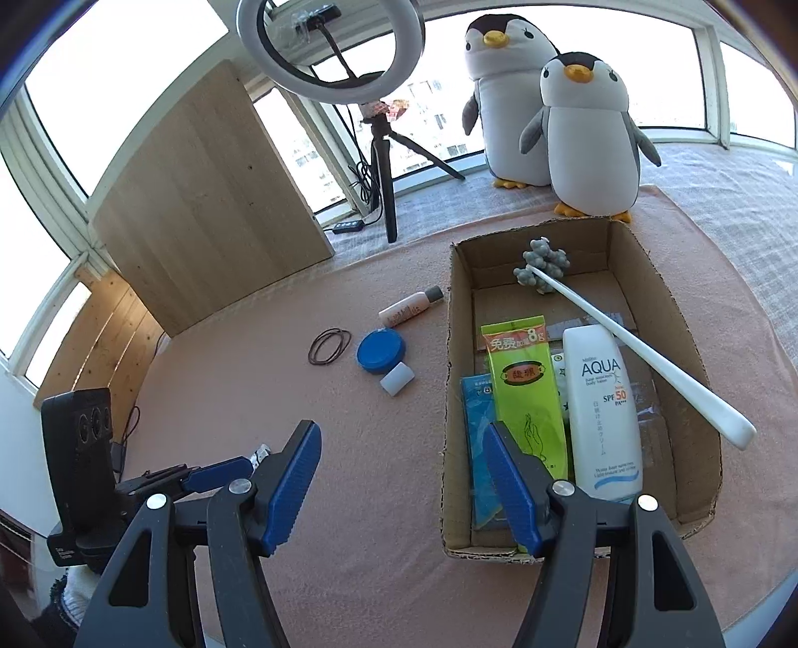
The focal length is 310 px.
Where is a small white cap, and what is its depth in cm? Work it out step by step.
Pixel: (397, 378)
Endpoints: (385, 391), (409, 367)
Span in the image = sqrt((409 - 385)^2 + (391 - 367)^2) = 34 px
True span: about 3.1 cm
Depth = focal length * true span / span in the image = 310 * 3.1 / 34 = 28.3 cm
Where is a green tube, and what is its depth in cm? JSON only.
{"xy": [527, 394], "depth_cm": 18.3}
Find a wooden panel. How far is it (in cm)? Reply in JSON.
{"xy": [199, 210], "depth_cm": 43.4}
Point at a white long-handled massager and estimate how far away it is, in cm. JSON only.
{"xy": [636, 345], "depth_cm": 15.4}
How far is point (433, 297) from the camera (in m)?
0.324
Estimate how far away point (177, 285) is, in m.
0.549
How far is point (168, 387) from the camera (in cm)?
51.8
